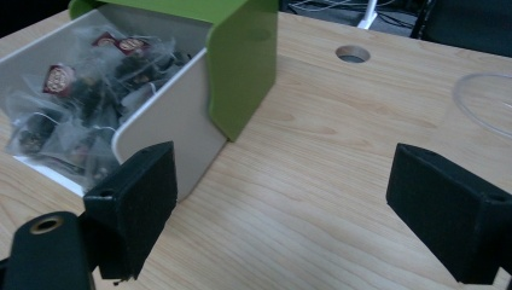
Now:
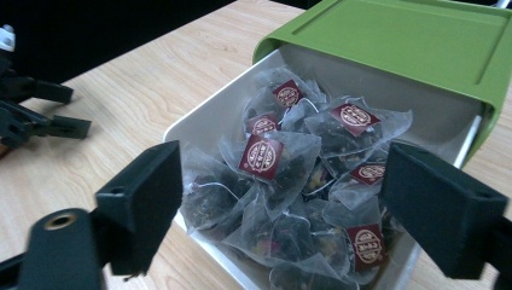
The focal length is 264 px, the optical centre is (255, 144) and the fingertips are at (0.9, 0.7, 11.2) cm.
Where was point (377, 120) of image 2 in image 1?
[147, 45]
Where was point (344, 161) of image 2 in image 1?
[138, 82]
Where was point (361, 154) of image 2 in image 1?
[147, 74]
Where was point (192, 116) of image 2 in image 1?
[10, 61]
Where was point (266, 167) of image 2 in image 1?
[62, 87]
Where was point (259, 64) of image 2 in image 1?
[77, 21]
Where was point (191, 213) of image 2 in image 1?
[24, 146]
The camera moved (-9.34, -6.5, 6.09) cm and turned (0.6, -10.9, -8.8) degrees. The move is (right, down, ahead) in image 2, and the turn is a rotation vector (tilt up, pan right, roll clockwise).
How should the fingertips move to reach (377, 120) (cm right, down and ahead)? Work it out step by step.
Same point in image 1: (147, 45)
Lens distortion: small
With the camera's turn undone = (147, 45) rotated by (-0.6, 10.9, 8.8) degrees = (217, 42)
Parallax in x = 217 − 377 = -160 px
Pixels from centre = 217 − 255 = -38 px
Depth = (focal length × move right − pixels from centre × move ahead) ÷ parallax = (264 × (-9.34) − (-38) × 6.09) ÷ (-160) = (-2465.76 − (-231.42)) ÷ (-160) = -2234.34 ÷ (-160) = 14.0 cm
Right of the camera = (x − centre x) × depth ÷ focal length = (377 − 255) × 14.0 ÷ 264 = 6.5 cm
Down from the camera = (y − centre y) × depth ÷ focal length = (120 − 144) × 14.0 ÷ 264 = -1.3 cm
Offset = (right, down, depth) − fingertips = (6.5, -1.3, 14.0) − (0.9, 0.7, 11.2) = (5.6, -2.0, 2.8) cm
Between the fingers? no
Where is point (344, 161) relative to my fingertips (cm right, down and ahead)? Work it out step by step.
Same point in image 1: (138, 82)
Lens distortion: small
With the camera's turn undone = (138, 82) rotated by (-0.6, 10.9, 8.8) degrees = (204, 76)
Parallax in x = 204 − 344 = -140 px
Pixels from centre = 204 − 255 = -51 px
Depth = (focal length × move right − pixels from centre × move ahead) ÷ parallax = (264 × (-9.34) − (-51) × 6.09) ÷ (-140) = (-2465.76 − (-310.59)) ÷ (-140) = -2155.17 ÷ (-140) = 15.4 cm
Right of the camera = (x − centre x) × depth ÷ focal length = (344 − 255) × 15.4 ÷ 264 = 5.2 cm
Down from the camera = (y − centre y) × depth ÷ focal length = (161 − 144) × 15.4 ÷ 264 = 1.0 cm
Offset = (right, down, depth) − fingertips = (5.2, 1.0, 15.4) − (0.9, 0.7, 11.2) = (4.3, 0.3, 4.2) cm
Between the fingers? no
